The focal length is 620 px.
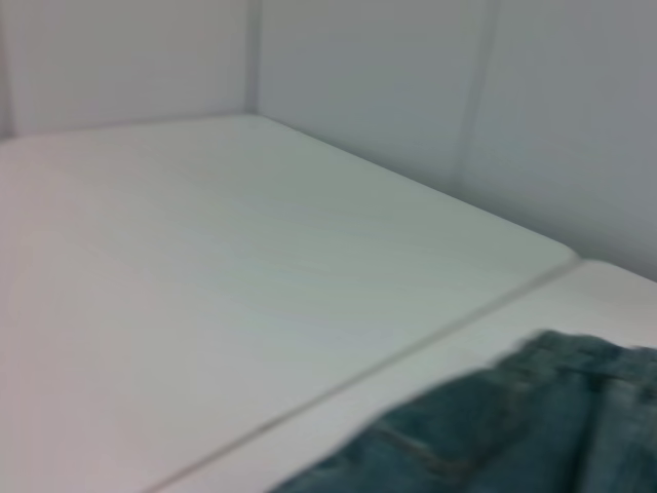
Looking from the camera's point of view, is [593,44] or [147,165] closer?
[593,44]

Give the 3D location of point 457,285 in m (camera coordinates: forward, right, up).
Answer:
(0.603, 0.130, -0.035)

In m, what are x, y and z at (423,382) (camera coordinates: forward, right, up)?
(0.458, 0.074, -0.098)

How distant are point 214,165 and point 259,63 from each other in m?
0.291

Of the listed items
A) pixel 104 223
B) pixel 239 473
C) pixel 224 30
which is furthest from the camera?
pixel 224 30

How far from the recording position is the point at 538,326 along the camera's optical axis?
551mm

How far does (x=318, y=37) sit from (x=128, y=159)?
34.2cm

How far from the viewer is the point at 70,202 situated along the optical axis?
657 mm

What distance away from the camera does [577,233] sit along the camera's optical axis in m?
0.744

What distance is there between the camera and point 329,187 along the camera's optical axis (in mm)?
797

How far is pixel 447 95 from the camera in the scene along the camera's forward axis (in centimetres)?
81.5

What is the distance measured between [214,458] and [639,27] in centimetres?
58.8

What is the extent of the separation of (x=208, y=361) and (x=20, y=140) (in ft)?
1.696

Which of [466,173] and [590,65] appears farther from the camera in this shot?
[466,173]

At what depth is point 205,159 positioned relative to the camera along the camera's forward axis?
2.736ft

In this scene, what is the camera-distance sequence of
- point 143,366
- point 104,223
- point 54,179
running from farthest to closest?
point 54,179, point 104,223, point 143,366

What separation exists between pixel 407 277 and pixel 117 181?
35.7 centimetres

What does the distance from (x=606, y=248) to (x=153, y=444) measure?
565 millimetres

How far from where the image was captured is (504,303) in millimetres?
580

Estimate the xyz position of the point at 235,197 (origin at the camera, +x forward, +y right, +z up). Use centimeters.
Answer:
(72.9, -10.1, 6.0)

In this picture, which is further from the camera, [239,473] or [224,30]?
[224,30]

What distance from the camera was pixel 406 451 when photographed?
363mm

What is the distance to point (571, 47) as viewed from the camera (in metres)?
0.694
